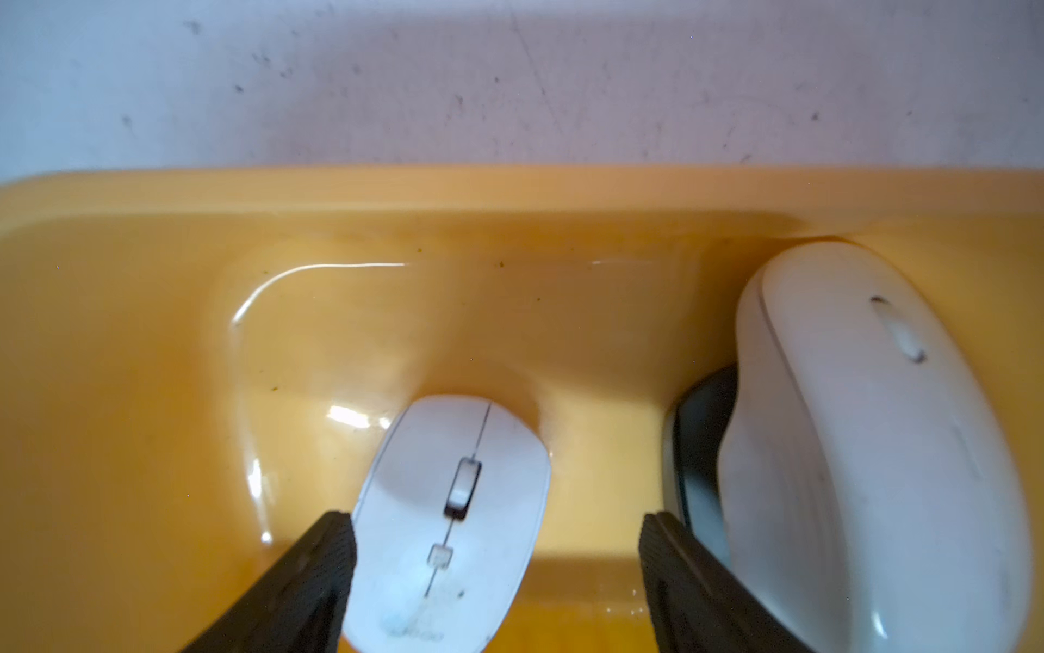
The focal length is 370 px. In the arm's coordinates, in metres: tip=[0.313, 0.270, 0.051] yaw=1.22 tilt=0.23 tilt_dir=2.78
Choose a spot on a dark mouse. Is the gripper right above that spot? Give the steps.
Dark mouse: pixel (697, 452)
Spot straight below the gripper: (513, 492)
Error right in the picture ≈ 0.057 m
Error up in the picture ≈ 0.010 m
Picture right, in the arm's axes = (cos(yaw), sin(yaw)) = (cos(1.22), sin(1.22)) = (0.344, 0.939)
Picture up, in the arm's axes = (-sin(yaw), cos(yaw)) = (-0.939, 0.344)
Move = error right × picture right + error up × picture up = 0.057 × (0.344, 0.939) + 0.010 × (-0.939, 0.344) = (0.010, 0.057) m
New position = tip + move = (0.313, 0.270) + (0.010, 0.057) = (0.323, 0.327) m
Distance to move = √(0.010² + 0.057²) = 0.058 m
Lined up (within 0.02 m)? 0.058 ≥ 0.02, so no
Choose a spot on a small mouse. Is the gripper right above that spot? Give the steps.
Small mouse: pixel (453, 509)
Spot straight below the gripper: (513, 492)
Error right in the picture ≈ -0.018 m
Error up in the picture ≈ -0.003 m
Picture right, in the arm's axes = (cos(yaw), sin(yaw)) = (cos(1.22), sin(1.22)) = (0.344, 0.939)
Picture up, in the arm's axes = (-sin(yaw), cos(yaw)) = (-0.939, 0.344)
Move = error right × picture right + error up × picture up = -0.018 × (0.344, 0.939) + (-0.003) × (-0.939, 0.344) = (-0.003, -0.018) m
New position = tip + move = (0.313, 0.270) + (-0.003, -0.018) = (0.310, 0.252) m
Distance to move = √((-0.003)² + (-0.018)²) = 0.018 m
Lined up (within 0.02 m)? 0.018 < 0.02, so yes
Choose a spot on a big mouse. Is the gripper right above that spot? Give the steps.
Big mouse: pixel (847, 452)
Spot straight below the gripper: (513, 492)
Error right in the picture ≈ 0.071 m
Error up in the picture ≈ 0.029 m
Picture right, in the arm's axes = (cos(yaw), sin(yaw)) = (cos(1.22), sin(1.22)) = (0.344, 0.939)
Picture up, in the arm's axes = (-sin(yaw), cos(yaw)) = (-0.939, 0.344)
Move = error right × picture right + error up × picture up = 0.071 × (0.344, 0.939) + 0.029 × (-0.939, 0.344) = (-0.003, 0.077) m
New position = tip + move = (0.313, 0.270) + (-0.003, 0.077) = (0.310, 0.347) m
Distance to move = √((-0.003)² + 0.077²) = 0.077 m
Lined up (within 0.02 m)? 0.077 ≥ 0.02, so no
